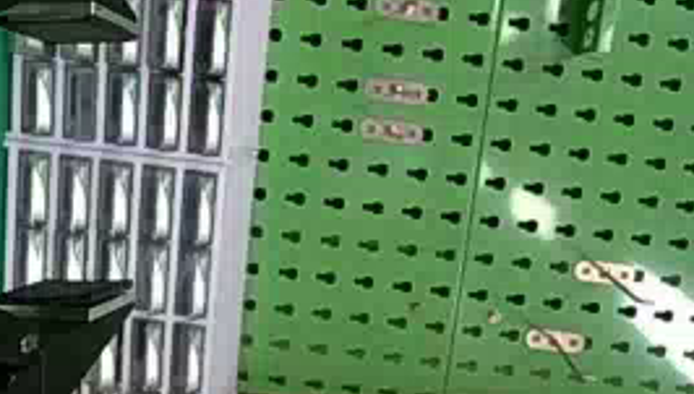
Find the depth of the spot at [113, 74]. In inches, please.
~24.2 in
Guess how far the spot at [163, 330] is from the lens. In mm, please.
~672 mm
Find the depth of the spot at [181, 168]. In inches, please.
~24.8 in
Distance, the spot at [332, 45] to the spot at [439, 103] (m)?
~0.168 m
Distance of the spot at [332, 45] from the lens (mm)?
~770 mm
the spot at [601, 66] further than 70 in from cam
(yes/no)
No
